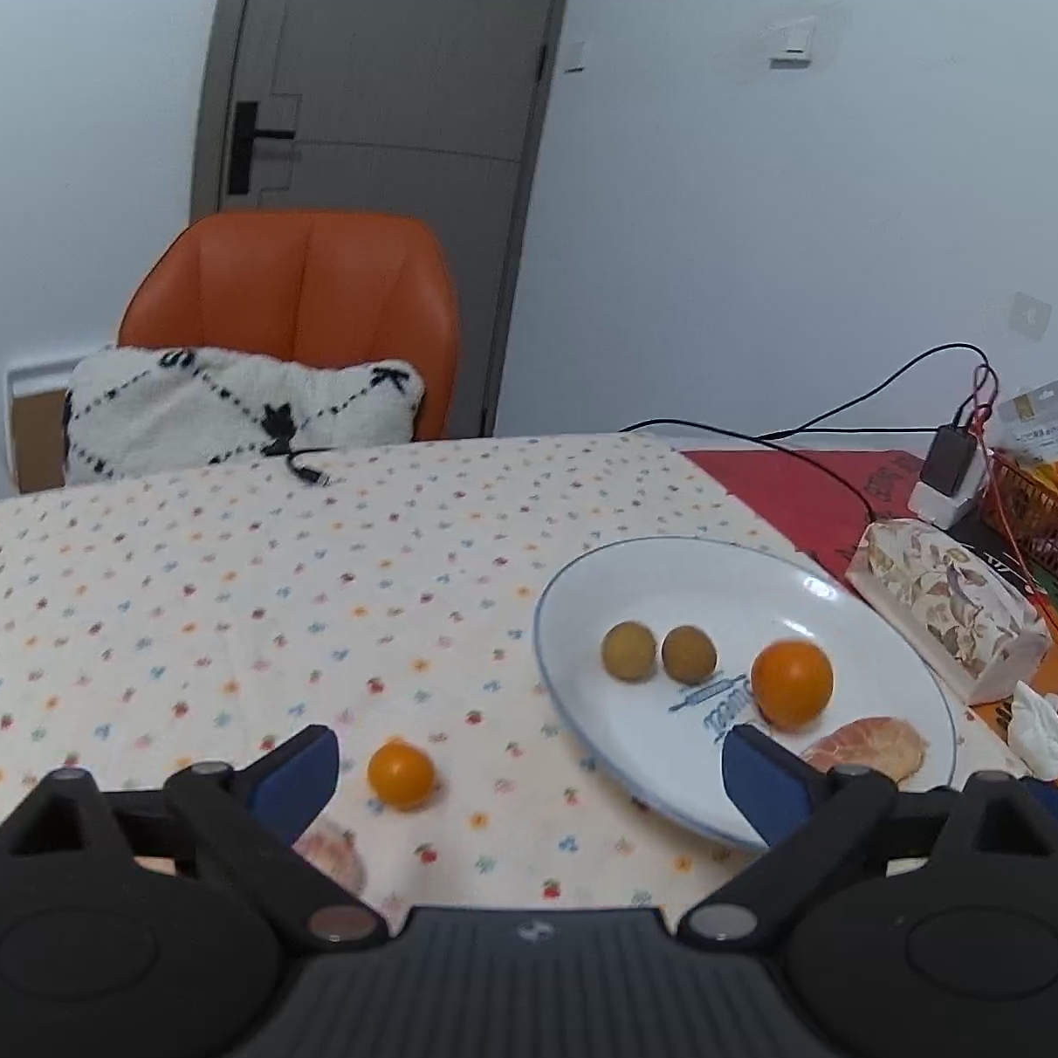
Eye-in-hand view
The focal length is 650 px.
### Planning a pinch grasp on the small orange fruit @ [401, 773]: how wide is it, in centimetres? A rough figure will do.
3 cm

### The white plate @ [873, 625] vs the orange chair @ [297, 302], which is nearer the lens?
the white plate

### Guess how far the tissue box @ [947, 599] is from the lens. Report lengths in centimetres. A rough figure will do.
35 cm

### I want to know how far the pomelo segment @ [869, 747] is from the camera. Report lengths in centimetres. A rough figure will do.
26 cm

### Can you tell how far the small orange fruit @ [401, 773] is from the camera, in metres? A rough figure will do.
0.23 m

